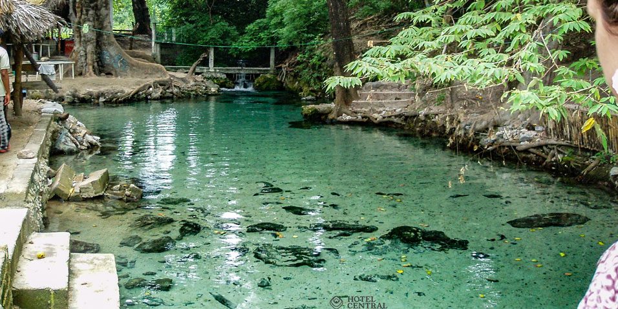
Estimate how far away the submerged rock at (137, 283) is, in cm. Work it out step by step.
Edges: (123, 285), (147, 281)
Real size ≈ 20.4 cm
Size in the image = √((147 − 123)² + (285 − 281)²) = 24 px
Focal length ≈ 570 px
Depth = focal length × real size / size in the image = 570 × 20.4 / 24 = 484.5 cm
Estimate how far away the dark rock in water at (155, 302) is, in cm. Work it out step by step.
Edges: (142, 301), (164, 302)
Real size ≈ 17.7 cm
Size in the image = √((164 − 142)² + (302 − 301)²) = 22 px
Depth = focal length × real size / size in the image = 570 × 17.7 / 22 = 458.6 cm
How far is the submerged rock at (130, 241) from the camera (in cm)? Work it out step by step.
Edges: (120, 245), (141, 237)
Real size ≈ 23.4 cm
Size in the image = √((141 − 120)² + (245 − 237)²) = 22 px
Depth = focal length × real size / size in the image = 570 × 23.4 / 22 = 606.3 cm
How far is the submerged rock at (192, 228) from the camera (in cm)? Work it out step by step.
Edges: (179, 229), (201, 229)
Real size ≈ 26.0 cm
Size in the image = 201 − 179 = 22 px
Depth = focal length × real size / size in the image = 570 × 26.0 / 22 = 673.6 cm
